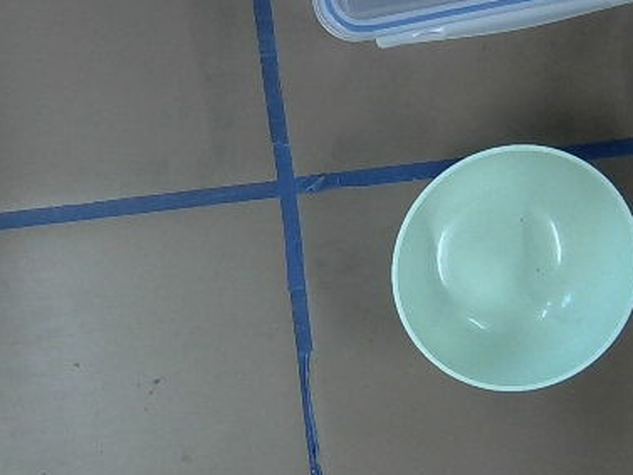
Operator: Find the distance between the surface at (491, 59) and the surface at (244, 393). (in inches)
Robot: 9.9 in
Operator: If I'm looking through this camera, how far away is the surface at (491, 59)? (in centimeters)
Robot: 46.2 cm
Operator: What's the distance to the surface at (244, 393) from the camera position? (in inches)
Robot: 19.1 in
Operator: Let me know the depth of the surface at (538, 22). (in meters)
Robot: 0.405 m
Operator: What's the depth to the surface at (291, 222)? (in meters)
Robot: 0.472 m
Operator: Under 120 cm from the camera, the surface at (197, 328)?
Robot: Yes
